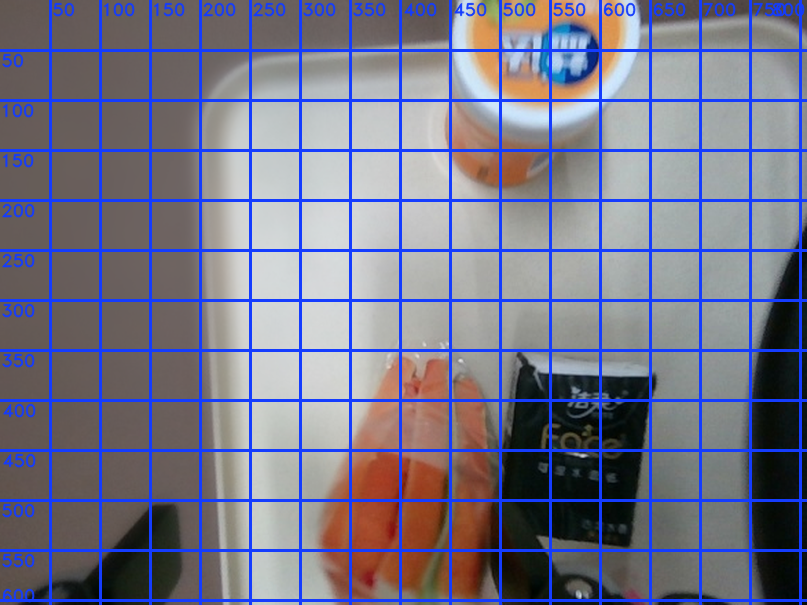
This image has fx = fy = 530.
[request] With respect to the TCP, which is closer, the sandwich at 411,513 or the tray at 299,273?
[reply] sandwich
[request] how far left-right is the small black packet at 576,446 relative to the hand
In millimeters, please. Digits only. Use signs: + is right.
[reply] +89
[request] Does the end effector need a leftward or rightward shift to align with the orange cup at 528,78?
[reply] right
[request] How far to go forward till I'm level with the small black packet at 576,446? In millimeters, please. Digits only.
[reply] 53
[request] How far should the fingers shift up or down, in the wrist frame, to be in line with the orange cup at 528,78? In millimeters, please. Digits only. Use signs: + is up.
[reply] +125
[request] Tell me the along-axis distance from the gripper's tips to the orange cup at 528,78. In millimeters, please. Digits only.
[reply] 14
